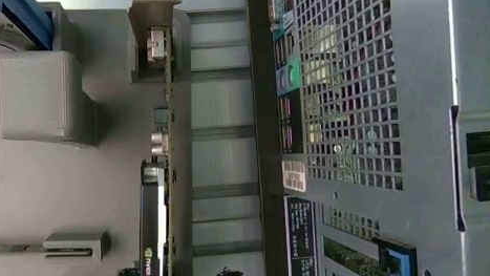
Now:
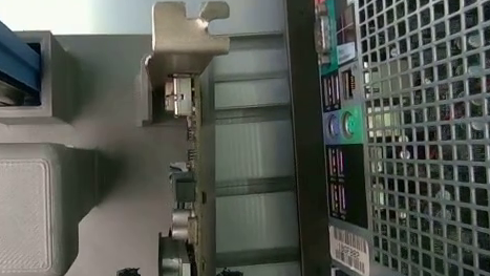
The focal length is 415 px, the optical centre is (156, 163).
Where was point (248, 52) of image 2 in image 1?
[218, 24]
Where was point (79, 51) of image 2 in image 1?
[82, 23]
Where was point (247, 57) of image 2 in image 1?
[217, 28]
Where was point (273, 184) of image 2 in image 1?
[238, 132]
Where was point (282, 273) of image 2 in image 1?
[247, 204]
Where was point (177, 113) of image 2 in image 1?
[154, 57]
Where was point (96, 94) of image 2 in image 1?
[95, 57]
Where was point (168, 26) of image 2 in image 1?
out of view
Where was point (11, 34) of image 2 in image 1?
out of view
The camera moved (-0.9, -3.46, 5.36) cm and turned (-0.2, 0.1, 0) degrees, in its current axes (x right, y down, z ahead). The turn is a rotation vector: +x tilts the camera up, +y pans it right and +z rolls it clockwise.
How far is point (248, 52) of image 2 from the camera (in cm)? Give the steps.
In image 1: (218, 24)
Lens distortion: small
Without the rotation = (218, 24) rotated by (0.2, -0.1, 0) degrees = (217, 22)
Shift in x = 217 - 248 = -31 px
Pixels from centre = 217 - 156 = 61 px
Depth = (focal length * move right - pixels from centre * move ahead) / shift = (415 * (-0.9) - 61 * 5.36) / (-31) = (-373.5 - 326.96) / (-31) = -700.46 / (-31) = 22.6 cm
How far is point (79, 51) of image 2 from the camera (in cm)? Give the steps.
In image 1: (82, 23)
Lens distortion: small
Without the rotation = (82, 23) rotated by (0.2, -0.1, 0) degrees = (81, 21)
Shift in y = 21 - 51 = -30 px
Pixels from centre = 21 - 163 = -142 px
Depth = (focal length * move down - pixels from centre * move ahead) / shift = (415 * (-3.46) - (-142) * 5.36) / (-30) = (-1435.9 - (-761.12)) / (-30) = -674.78 / (-30) = 22.5 cm
